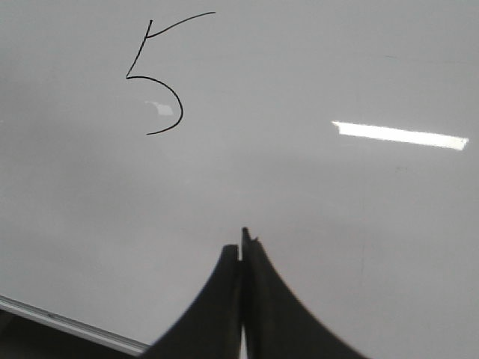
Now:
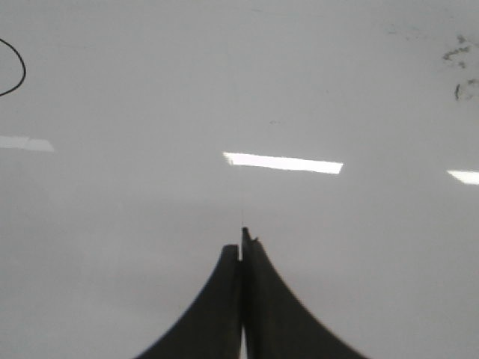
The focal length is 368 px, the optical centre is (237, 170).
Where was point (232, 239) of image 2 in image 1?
[349, 271]
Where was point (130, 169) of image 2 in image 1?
[262, 199]
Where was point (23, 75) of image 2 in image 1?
[182, 115]
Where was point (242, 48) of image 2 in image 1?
[374, 96]
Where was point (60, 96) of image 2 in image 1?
[210, 133]
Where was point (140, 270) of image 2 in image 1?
hidden
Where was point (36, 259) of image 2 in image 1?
[187, 262]
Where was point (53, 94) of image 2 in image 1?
[204, 132]
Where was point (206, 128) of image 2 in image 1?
[332, 169]
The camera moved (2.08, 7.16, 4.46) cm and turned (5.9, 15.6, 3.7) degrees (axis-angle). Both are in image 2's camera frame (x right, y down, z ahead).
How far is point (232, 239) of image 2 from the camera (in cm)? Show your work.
Match in image 1: (349, 271)
Lens distortion: small
Corrected for the turn = (349, 271) rotated by (-5.9, -15.6, -3.7) degrees = (255, 303)
Shift in y = 303 − 239 = 64 px
Pixels from centre = 303 − 170 = 133 px
Depth = (focal length × move down − pixels from centre × move ahead) / shift = (368 × 7.16 − 133 × 4.46) / 64 = (2634.88 − 593.18) / 64 = 2041.7 / 64 = 31.9 cm
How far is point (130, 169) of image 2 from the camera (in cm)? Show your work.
Match in image 1: (262, 199)
Lens distortion: small
Corrected for the turn = (262, 199) rotated by (-5.9, -15.6, -3.7) degrees = (164, 240)
Shift in y = 240 − 169 = 71 px
Pixels from centre = 240 − 170 = 70 px
Depth = (focal length × move down − pixels from centre × move ahead) / shift = (368 × 7.16 − 70 × 4.46) / 71 = (2634.88 − 312.2) / 71 = 2322.68 / 71 = 32.7 cm
